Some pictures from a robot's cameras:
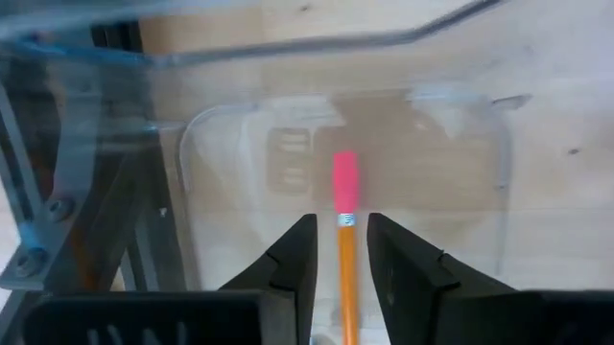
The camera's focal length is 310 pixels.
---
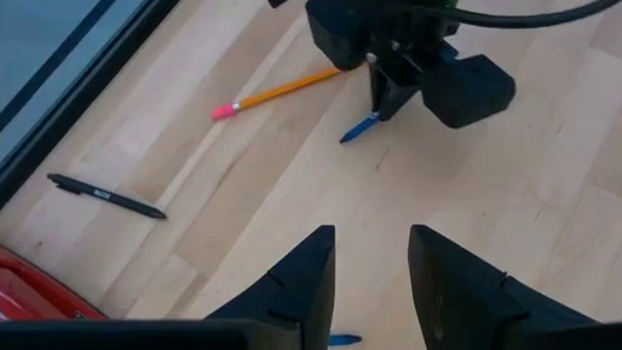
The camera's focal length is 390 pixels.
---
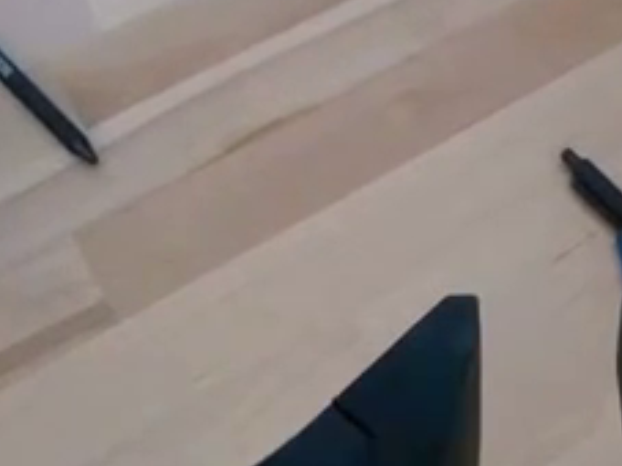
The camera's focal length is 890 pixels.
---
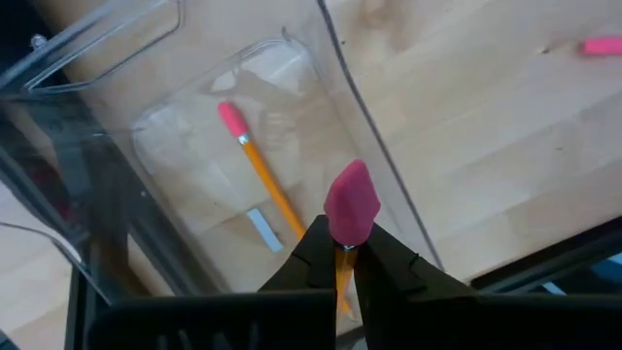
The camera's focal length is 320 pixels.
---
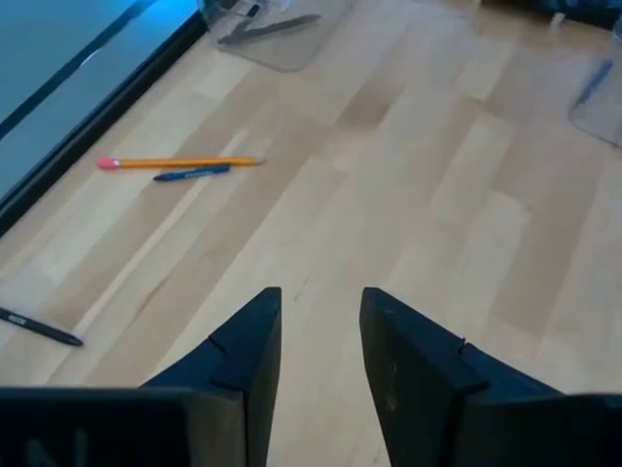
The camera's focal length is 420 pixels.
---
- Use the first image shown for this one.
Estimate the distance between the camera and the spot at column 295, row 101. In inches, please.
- 5.4 inches
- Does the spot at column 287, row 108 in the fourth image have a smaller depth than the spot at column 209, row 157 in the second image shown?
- yes
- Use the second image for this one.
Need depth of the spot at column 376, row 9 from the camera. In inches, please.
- 9.7 inches
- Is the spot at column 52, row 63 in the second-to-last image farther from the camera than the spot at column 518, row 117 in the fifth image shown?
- no
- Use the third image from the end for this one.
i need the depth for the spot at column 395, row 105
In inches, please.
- 16.1 inches
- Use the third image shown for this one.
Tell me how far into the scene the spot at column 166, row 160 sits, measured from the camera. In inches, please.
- 16.2 inches
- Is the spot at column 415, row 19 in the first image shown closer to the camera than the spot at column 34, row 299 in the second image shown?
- yes
